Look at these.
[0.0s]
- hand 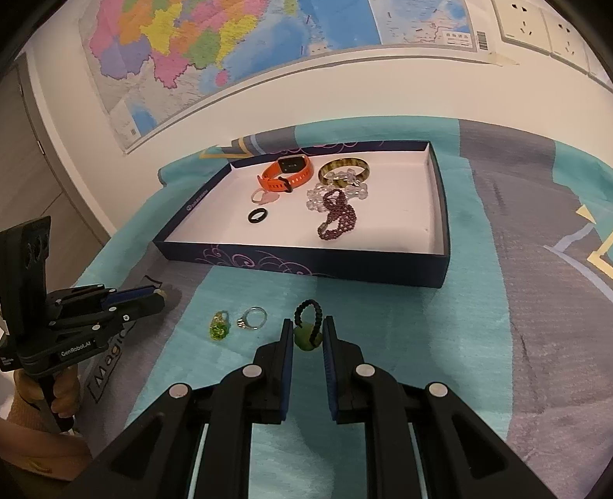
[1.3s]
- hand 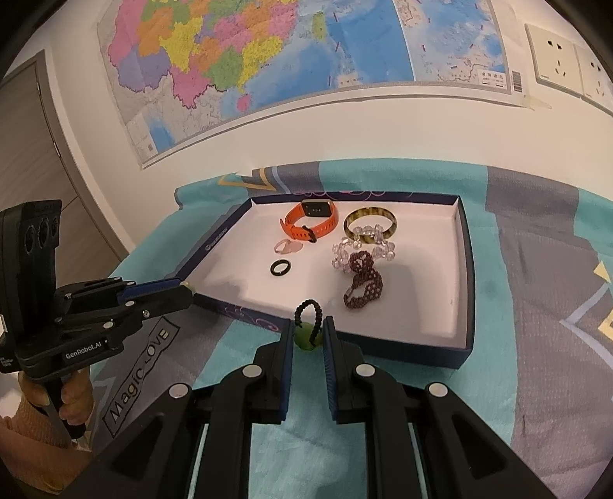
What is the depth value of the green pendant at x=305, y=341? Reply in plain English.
In camera coordinates, the green pendant at x=305, y=341 has a depth of 4.8 inches.
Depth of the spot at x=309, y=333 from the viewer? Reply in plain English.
The spot at x=309, y=333 appears at a camera distance of 4.8 inches.
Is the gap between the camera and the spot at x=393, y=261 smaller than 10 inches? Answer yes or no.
Yes
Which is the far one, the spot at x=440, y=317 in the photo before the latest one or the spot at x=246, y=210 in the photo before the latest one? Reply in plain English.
Depth comparison of the spot at x=440, y=317 in the photo before the latest one and the spot at x=246, y=210 in the photo before the latest one: the farther is the spot at x=246, y=210 in the photo before the latest one.
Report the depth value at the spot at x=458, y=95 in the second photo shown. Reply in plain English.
The range from the camera to the spot at x=458, y=95 in the second photo shown is 8.3 inches.
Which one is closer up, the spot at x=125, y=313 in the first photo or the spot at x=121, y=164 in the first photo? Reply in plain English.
Measured from the camera, the closer of the spot at x=125, y=313 in the first photo and the spot at x=121, y=164 in the first photo is the spot at x=125, y=313 in the first photo.
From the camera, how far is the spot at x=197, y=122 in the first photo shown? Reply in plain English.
In camera coordinates, the spot at x=197, y=122 in the first photo shown has a depth of 16.8 inches.
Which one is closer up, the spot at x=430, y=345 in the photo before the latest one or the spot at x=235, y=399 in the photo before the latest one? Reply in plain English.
In the depth comparison of the spot at x=430, y=345 in the photo before the latest one and the spot at x=235, y=399 in the photo before the latest one, the closer one is the spot at x=235, y=399 in the photo before the latest one.
